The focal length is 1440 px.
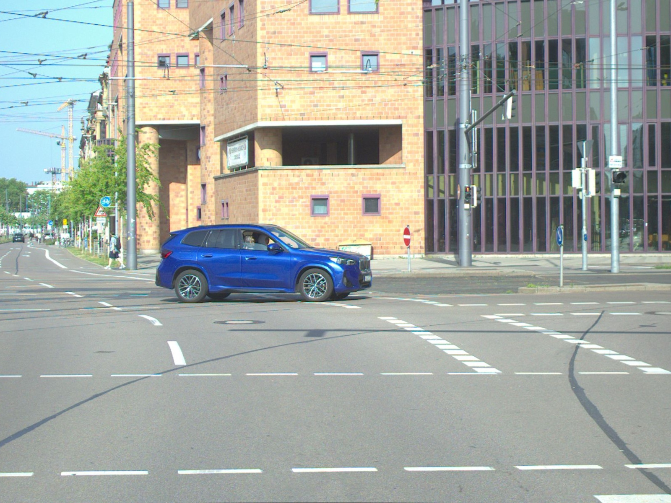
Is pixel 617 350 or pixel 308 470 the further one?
pixel 617 350

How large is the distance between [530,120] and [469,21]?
5.48 meters

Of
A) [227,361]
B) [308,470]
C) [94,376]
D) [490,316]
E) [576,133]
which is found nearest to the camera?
[308,470]

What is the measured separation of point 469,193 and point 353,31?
9.24 metres

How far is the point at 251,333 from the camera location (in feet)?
66.7

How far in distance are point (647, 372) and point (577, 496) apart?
25.1 feet

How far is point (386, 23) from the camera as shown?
219 ft

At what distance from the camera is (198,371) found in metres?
15.3

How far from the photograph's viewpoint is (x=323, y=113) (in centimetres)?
6704

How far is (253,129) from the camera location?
70.8 metres

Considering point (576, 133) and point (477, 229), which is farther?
point (576, 133)

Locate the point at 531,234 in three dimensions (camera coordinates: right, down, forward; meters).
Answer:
(8.83, -0.75, 65.04)

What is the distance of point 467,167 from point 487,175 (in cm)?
117

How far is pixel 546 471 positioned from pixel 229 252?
2086 centimetres

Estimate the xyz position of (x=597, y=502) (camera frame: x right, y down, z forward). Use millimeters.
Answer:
(1453, 1385, 7993)

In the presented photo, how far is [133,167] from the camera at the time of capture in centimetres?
7188

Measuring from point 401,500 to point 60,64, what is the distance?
88.7ft

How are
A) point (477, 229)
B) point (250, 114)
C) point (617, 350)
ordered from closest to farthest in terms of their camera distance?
point (617, 350) → point (477, 229) → point (250, 114)

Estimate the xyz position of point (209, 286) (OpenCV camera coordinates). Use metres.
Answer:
(-2.62, 0.73, 29.79)

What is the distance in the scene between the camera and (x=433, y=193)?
66.9 m

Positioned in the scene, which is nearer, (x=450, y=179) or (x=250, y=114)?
(x=450, y=179)

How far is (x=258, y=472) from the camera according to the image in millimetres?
8948

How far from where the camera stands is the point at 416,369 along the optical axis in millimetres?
15658
